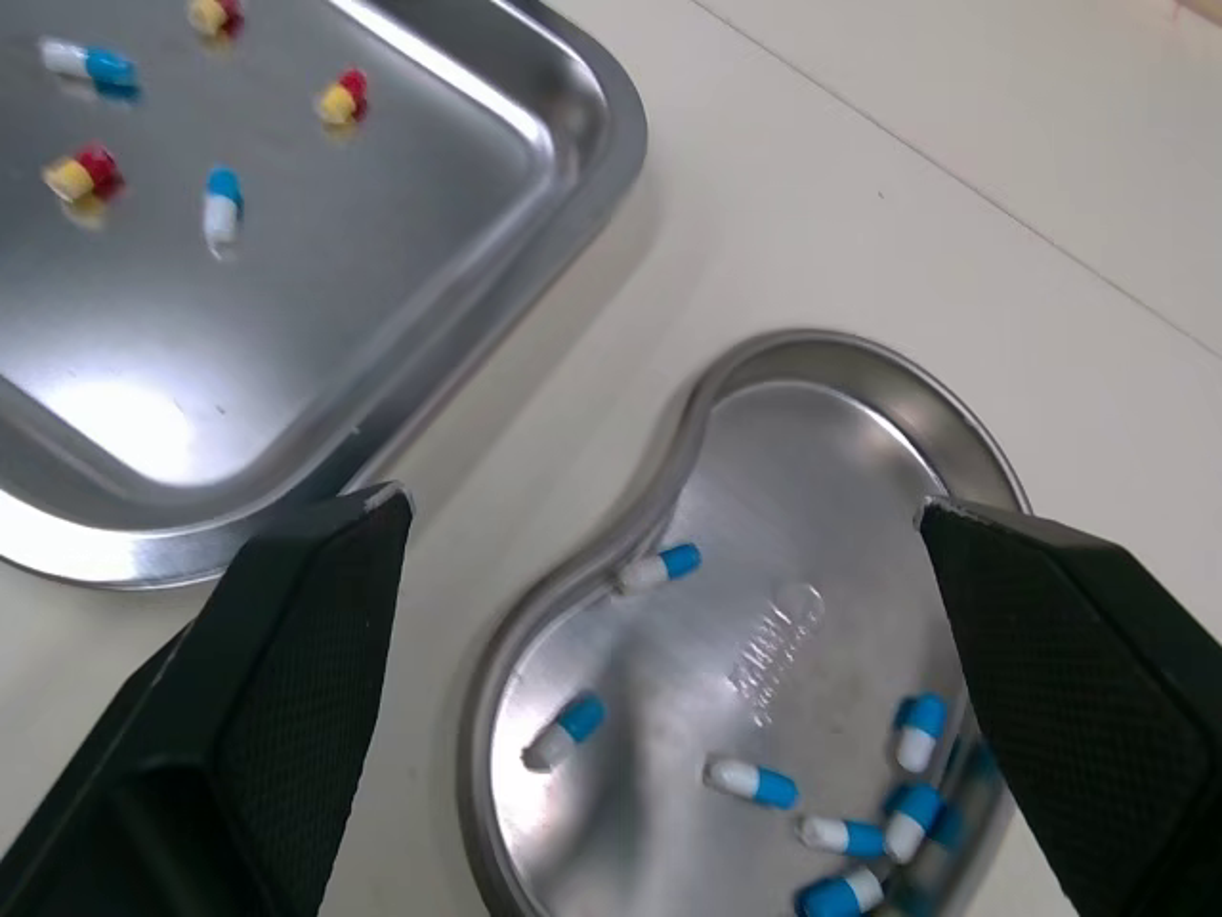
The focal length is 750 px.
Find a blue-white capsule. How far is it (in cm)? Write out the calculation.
Location: (583, 715)
Edge pixels: (530, 769), (599, 700)
Size in pixels = √((599 − 530)² + (769 − 700)²) = 98 px
True size ≈ 2.0 cm
Depth = focal length × true size ÷ size in pixels = 750 × 2.0 ÷ 98 = 15.3 cm
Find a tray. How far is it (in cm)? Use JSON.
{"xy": [812, 444], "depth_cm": 21.1}
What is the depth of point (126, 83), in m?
0.209
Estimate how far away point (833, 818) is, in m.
0.174
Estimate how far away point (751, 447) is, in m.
0.202
